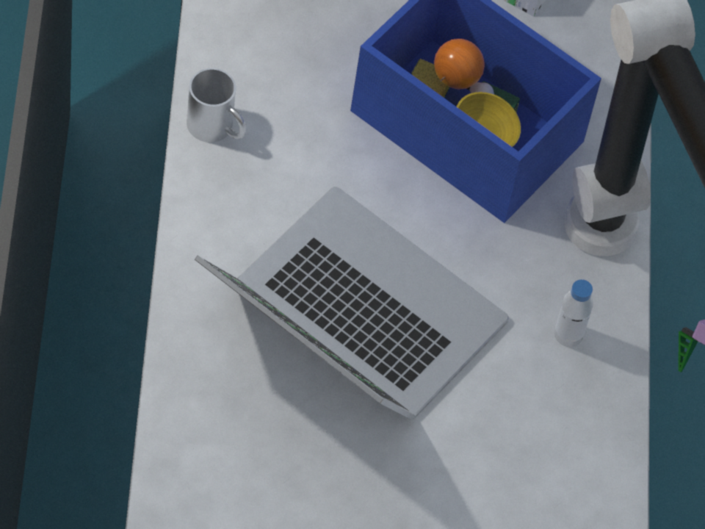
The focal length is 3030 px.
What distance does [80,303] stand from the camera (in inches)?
205.42

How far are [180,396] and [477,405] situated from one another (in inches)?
16.89

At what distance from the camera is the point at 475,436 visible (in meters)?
4.350

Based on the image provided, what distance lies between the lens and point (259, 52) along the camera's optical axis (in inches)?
183.79

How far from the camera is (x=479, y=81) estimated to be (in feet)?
15.333

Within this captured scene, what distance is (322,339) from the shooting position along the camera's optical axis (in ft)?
14.426

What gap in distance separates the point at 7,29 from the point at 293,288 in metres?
1.283

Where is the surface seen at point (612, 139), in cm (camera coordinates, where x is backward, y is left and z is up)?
(-432.8, -37.1, 17.9)

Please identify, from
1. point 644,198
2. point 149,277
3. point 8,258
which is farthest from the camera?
point 149,277

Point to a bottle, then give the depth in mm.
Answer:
(574, 314), 4364 mm

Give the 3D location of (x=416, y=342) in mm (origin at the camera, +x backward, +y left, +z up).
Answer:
(-4409, -92, -114)

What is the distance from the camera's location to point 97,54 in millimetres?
5494

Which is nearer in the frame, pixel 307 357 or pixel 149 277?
pixel 307 357

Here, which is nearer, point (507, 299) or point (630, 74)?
point (630, 74)

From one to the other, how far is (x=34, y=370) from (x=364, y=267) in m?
0.831

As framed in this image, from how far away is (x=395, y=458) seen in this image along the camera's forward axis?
14.171ft

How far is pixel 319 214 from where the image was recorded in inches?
177.54

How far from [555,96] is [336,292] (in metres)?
0.464
